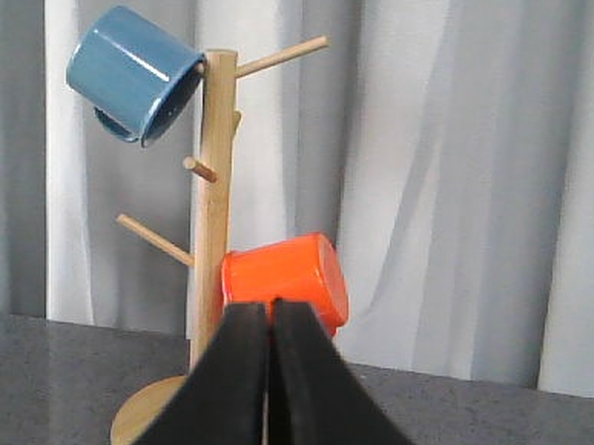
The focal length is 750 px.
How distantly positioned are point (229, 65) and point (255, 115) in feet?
0.446

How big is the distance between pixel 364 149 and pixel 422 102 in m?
0.063

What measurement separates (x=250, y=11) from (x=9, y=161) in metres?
0.283

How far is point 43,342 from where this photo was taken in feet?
2.241

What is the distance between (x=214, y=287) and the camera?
531 millimetres

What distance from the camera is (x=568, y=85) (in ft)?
1.972

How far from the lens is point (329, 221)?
0.672 meters

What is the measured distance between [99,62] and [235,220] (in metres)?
0.212

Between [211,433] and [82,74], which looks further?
[82,74]

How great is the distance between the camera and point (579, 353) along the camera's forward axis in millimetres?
661

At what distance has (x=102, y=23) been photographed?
19.05 inches

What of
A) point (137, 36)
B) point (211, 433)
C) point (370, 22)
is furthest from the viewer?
point (370, 22)

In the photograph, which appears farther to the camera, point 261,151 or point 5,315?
point 5,315

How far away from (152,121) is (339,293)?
174mm

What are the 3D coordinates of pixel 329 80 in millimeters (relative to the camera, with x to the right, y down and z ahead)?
(27, -119, 626)

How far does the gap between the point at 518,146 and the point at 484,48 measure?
0.090m

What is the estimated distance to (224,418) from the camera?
0.081 metres

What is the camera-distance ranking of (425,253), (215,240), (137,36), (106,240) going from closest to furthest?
(137,36), (215,240), (425,253), (106,240)

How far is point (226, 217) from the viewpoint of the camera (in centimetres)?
52.2

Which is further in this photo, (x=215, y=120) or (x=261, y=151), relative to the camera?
(x=261, y=151)

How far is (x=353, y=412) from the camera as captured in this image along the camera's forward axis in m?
0.083

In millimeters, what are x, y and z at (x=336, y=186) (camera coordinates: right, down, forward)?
(35, -31, 658)

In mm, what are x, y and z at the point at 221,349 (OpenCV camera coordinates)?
(-9, 16, 96)
